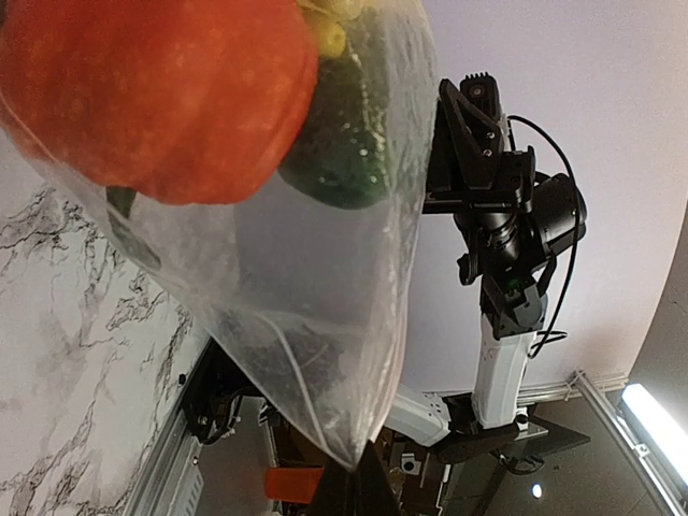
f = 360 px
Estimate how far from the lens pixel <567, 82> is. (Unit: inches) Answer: around 19.3 in
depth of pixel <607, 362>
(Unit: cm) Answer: around 72.3 cm
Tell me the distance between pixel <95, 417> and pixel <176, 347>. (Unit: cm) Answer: around 14.2 cm
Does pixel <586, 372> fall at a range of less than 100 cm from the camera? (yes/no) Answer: yes
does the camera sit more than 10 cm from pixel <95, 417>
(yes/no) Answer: yes
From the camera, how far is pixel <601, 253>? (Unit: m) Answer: around 0.612 m
